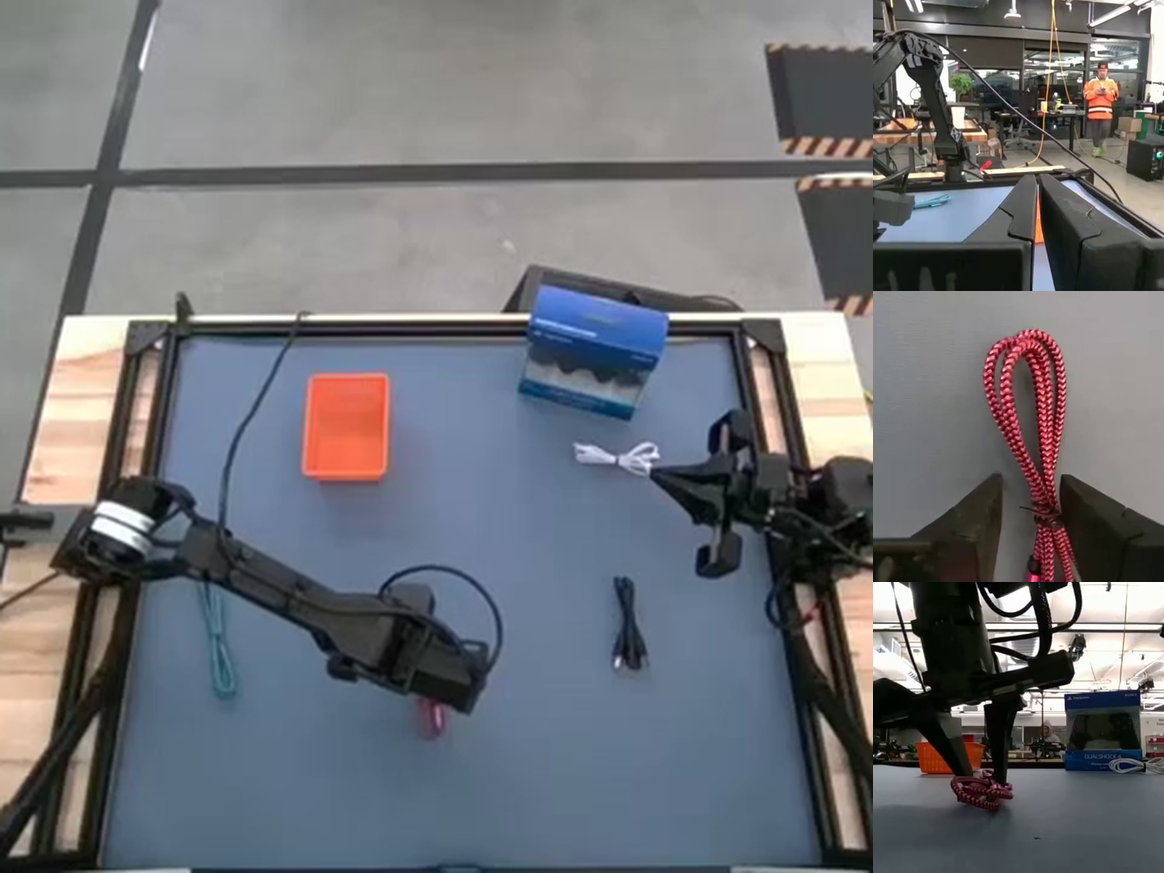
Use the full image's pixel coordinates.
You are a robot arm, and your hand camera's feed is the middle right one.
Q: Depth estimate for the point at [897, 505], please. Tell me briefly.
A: It's about 0.095 m away.
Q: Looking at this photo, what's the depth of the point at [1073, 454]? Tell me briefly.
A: Somewhere near 0.105 m.
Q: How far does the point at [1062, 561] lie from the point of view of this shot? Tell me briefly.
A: The point at [1062, 561] sits about 0.108 m away.
